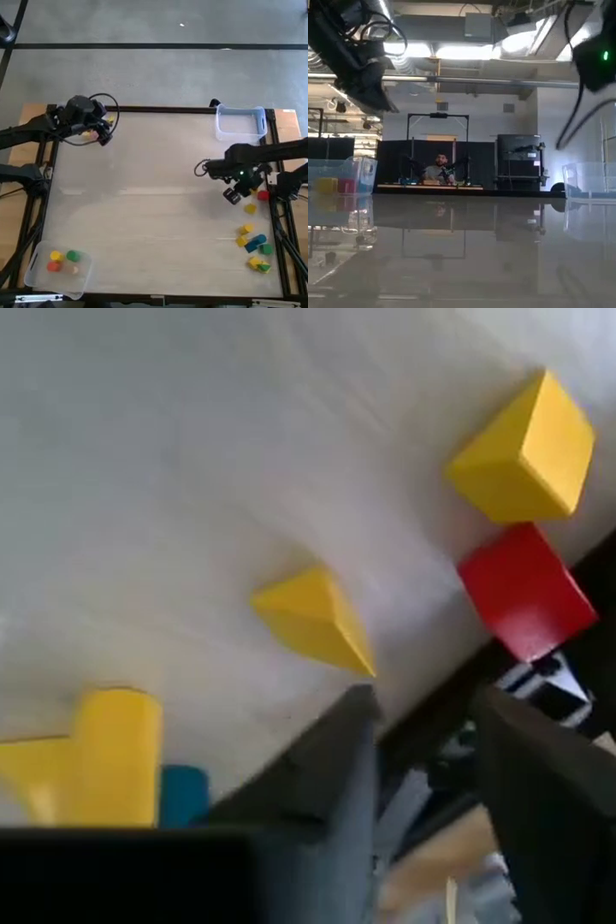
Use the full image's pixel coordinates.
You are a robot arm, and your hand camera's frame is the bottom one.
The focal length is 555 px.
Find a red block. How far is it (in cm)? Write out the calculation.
Pixel: (526, 589)
Opposite edges: (488, 541), (559, 645)
Size in pixels = sqrt((559 - 488)^2 + (645 - 541)^2) = 126 px
Real size ≈ 4.1 cm
Distance from the camera = focal length * real size / size in pixels = 555 * 4.1 / 126 = 18.1 cm
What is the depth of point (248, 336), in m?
0.13
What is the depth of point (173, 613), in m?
0.19
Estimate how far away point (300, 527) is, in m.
0.17
